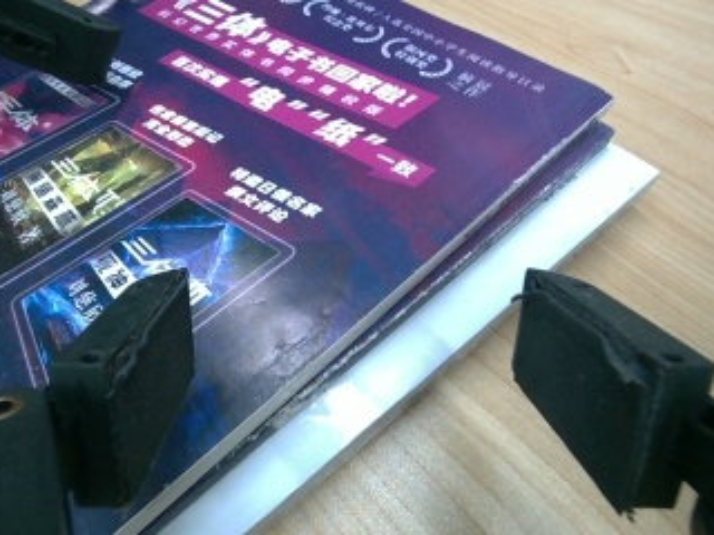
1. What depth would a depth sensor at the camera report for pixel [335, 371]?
11.7cm
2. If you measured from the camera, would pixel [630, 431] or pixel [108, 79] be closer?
pixel [630, 431]
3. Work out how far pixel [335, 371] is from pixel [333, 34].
13.5cm
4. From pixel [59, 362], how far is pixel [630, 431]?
7.7cm
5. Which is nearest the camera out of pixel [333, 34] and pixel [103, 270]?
pixel [103, 270]
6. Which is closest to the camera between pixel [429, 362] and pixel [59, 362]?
pixel [59, 362]
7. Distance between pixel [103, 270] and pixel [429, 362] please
8.9cm
